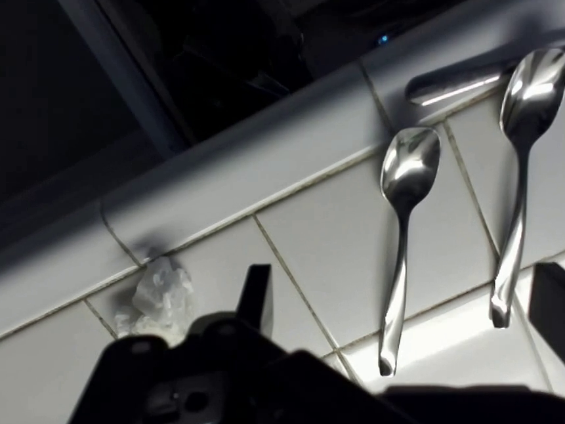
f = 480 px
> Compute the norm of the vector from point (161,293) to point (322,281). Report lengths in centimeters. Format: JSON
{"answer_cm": 8.9}
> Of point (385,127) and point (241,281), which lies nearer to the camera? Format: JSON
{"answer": "point (385,127)"}
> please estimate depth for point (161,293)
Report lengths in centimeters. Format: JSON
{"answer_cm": 25.6}
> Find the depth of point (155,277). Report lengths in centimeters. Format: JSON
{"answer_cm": 25.6}
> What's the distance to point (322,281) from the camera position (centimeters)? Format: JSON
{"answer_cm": 27.8}
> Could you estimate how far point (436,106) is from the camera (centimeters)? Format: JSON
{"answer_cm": 23.7}
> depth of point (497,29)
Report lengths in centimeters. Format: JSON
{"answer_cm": 22.1}
